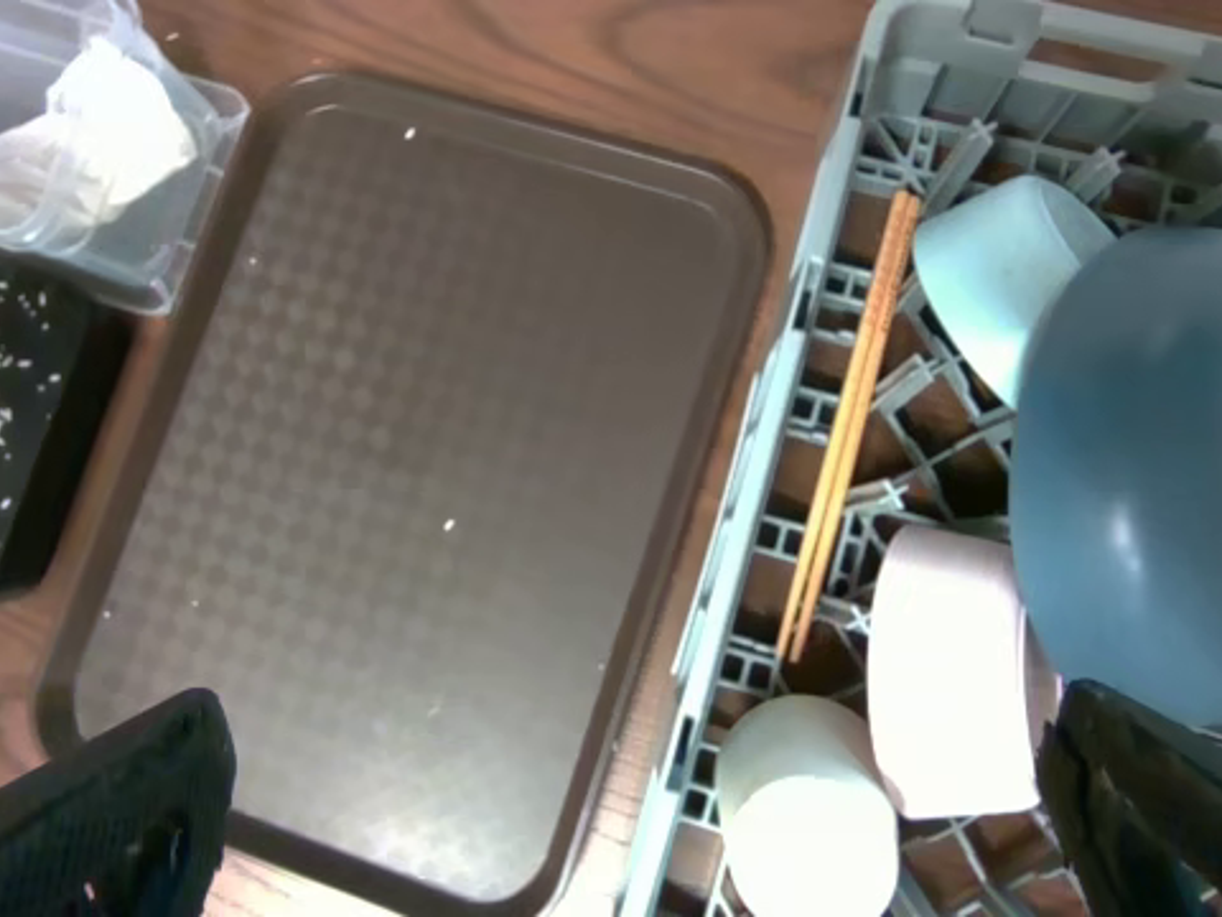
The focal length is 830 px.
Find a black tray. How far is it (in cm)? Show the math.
Location: (390, 531)
Edges: (278, 861), (526, 117)
Span in pixels = sqrt((526 - 278)^2 + (861 - 117)^2) = 784 px
Physical span ≈ 41.5 cm
Distance = focal length * physical span / span in pixels = 830 * 41.5 / 784 = 43.9 cm
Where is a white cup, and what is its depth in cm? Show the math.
Location: (1006, 245)
Edges: (952, 342), (1046, 182)
Span in pixels = sqrt((1046 - 952)^2 + (342 - 182)^2) = 186 px
Physical span ≈ 7.6 cm
Distance = focal length * physical span / span in pixels = 830 * 7.6 / 186 = 33.9 cm
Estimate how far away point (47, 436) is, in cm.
42.3
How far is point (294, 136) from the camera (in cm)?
46.9
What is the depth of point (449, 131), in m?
0.46
